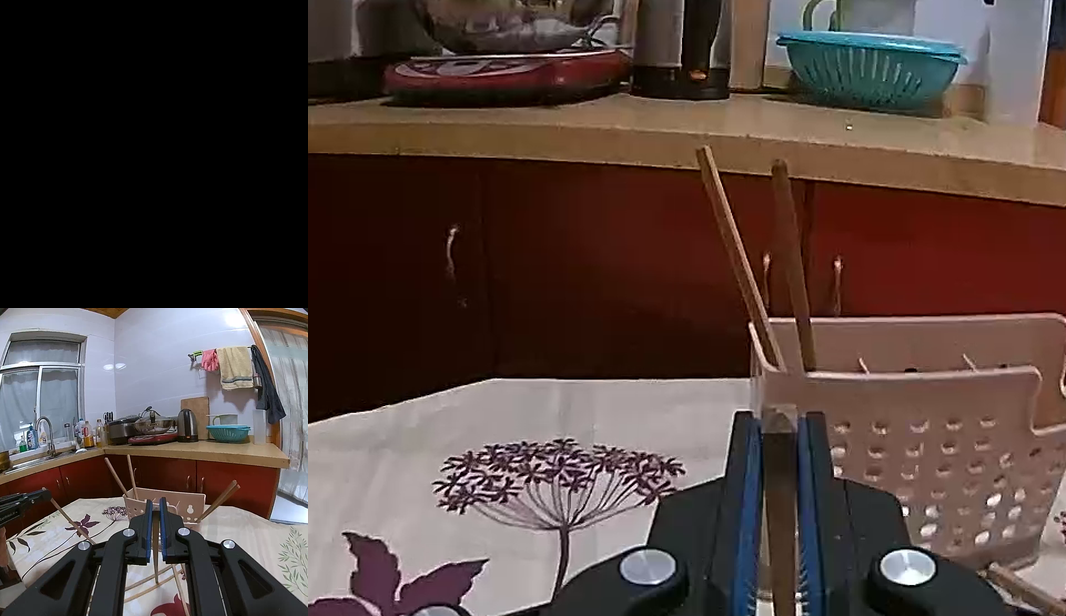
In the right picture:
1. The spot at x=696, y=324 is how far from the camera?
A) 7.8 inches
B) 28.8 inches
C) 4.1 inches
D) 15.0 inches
B
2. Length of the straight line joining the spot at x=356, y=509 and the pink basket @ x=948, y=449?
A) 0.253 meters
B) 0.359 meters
B
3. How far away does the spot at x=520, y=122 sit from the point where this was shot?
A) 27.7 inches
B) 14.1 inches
A
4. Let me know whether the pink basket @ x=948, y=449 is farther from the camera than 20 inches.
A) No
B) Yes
A
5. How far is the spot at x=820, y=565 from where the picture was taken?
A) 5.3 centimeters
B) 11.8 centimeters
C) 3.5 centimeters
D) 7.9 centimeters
D
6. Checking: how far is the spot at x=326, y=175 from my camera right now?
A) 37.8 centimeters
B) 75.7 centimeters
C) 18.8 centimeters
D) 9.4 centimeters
B
